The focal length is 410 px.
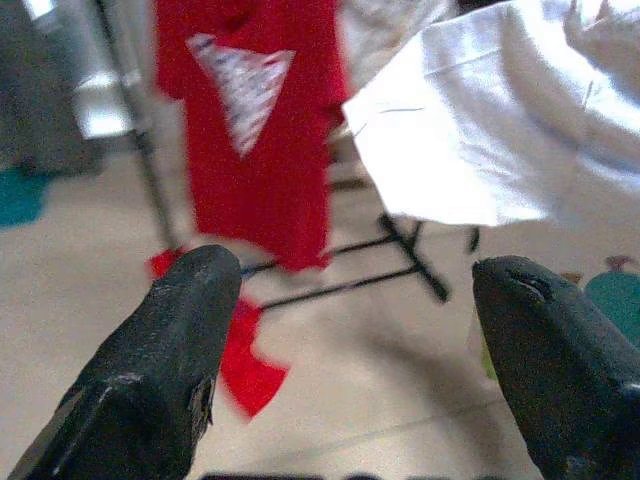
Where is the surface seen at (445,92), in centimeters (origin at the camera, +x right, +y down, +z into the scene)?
(9.8, -11.7, 32.0)

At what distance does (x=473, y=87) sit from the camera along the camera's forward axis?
1.029 ft

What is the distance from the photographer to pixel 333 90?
634 mm

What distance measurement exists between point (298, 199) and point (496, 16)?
1.777 feet

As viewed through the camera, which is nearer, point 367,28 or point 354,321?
point 367,28

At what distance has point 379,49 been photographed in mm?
713

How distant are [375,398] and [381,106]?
70.3 cm

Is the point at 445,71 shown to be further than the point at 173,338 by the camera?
Yes

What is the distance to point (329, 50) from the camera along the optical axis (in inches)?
23.74

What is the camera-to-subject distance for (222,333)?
0.090 m

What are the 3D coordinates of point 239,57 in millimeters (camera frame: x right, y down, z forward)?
(-139, -304, 673)

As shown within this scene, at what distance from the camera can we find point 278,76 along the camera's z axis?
666mm

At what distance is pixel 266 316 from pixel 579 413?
0.954 metres

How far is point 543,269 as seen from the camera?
0.095m

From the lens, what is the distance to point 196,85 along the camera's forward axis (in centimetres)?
75.1

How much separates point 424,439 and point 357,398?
155 mm
